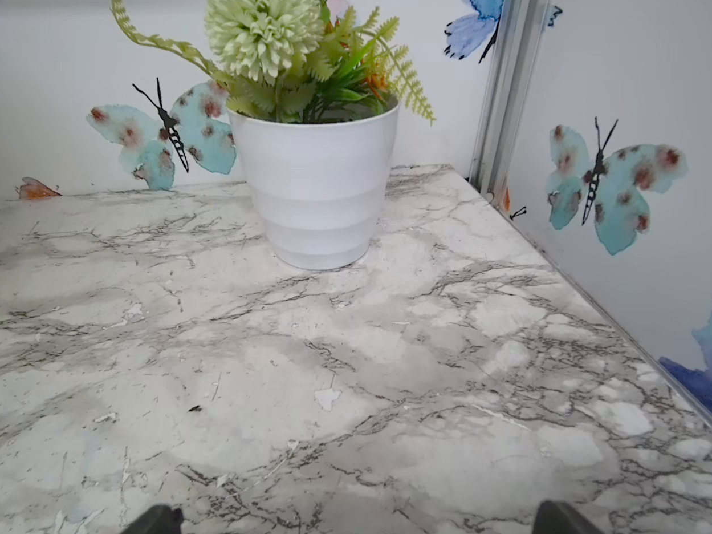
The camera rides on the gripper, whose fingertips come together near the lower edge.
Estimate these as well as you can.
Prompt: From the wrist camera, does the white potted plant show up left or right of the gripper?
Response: left

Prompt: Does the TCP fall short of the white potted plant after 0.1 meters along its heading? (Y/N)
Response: Y

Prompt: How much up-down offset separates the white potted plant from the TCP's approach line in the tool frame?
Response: 0.102 meters up

